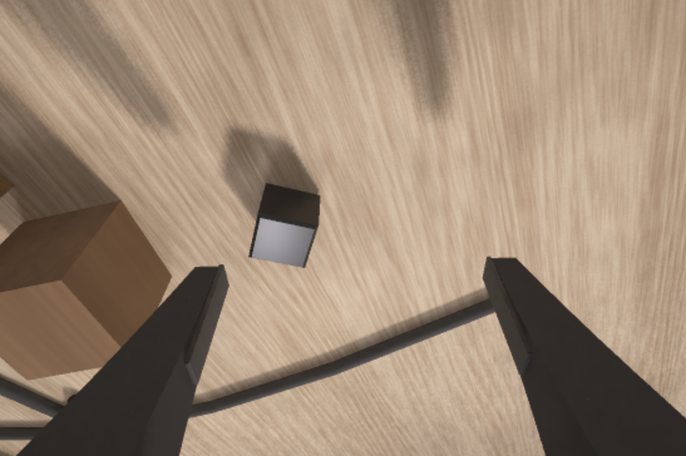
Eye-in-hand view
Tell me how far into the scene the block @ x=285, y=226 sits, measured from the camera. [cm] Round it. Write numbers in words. Thirteen centimetres
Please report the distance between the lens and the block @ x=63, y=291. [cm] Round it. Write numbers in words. Eleven centimetres
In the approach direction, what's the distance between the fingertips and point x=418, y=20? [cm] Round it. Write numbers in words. Three centimetres
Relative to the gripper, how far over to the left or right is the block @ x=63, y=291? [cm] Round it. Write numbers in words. Left eight centimetres
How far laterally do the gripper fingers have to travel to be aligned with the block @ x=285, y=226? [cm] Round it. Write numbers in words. Left two centimetres
